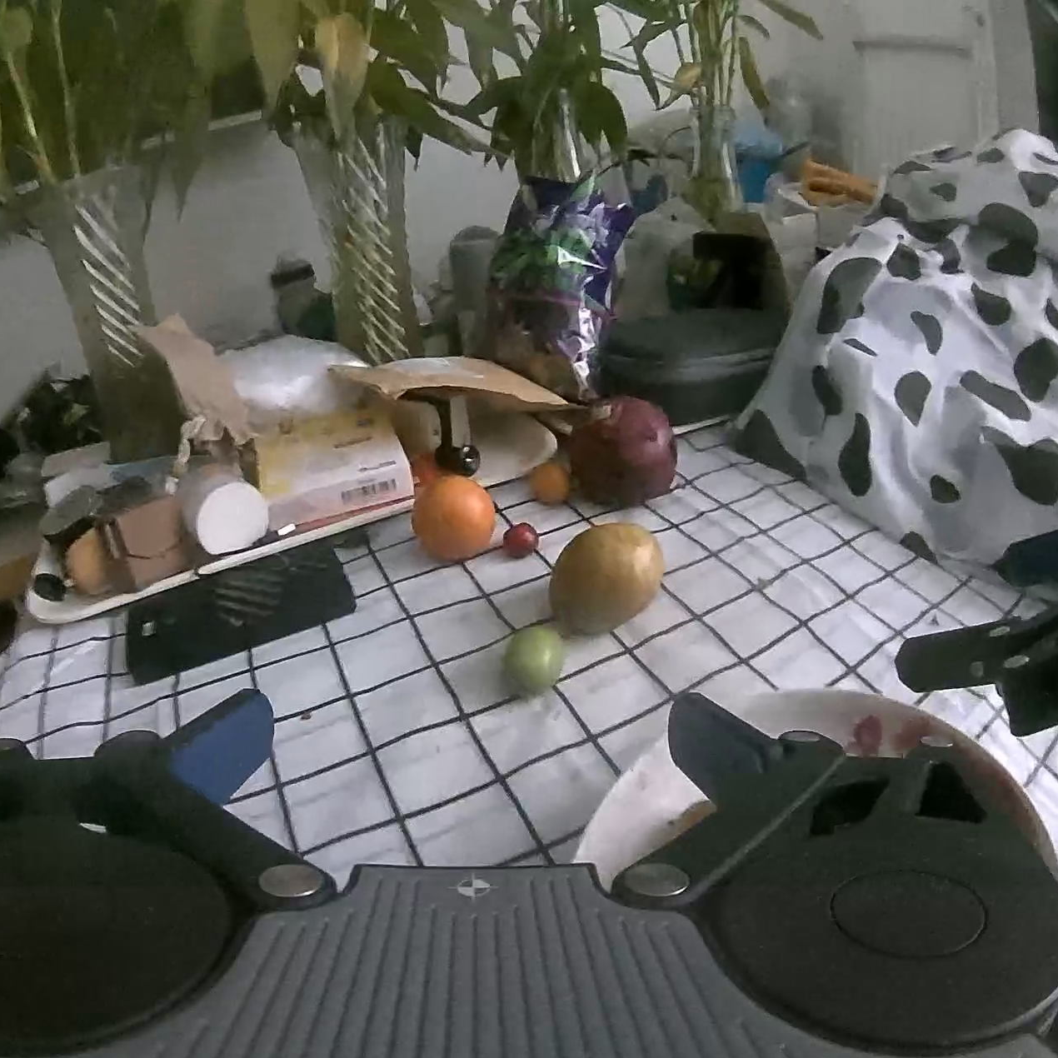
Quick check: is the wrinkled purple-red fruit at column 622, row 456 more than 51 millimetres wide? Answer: Yes.
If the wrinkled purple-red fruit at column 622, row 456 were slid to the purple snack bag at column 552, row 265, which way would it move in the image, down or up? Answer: up
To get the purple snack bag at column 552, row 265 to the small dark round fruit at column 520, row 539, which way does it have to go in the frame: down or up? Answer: down
